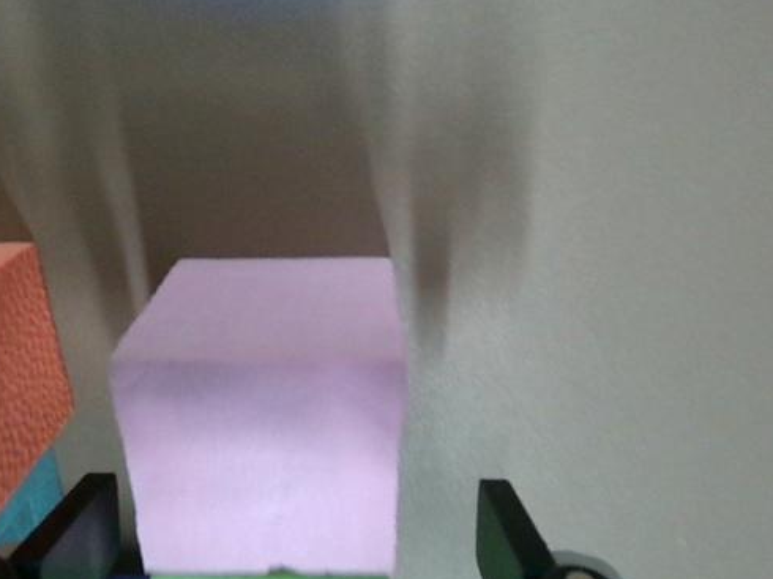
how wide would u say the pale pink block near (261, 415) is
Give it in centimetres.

Around 5.8 cm, I'd say.

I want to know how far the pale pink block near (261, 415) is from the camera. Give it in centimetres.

Maybe 12.5 cm.

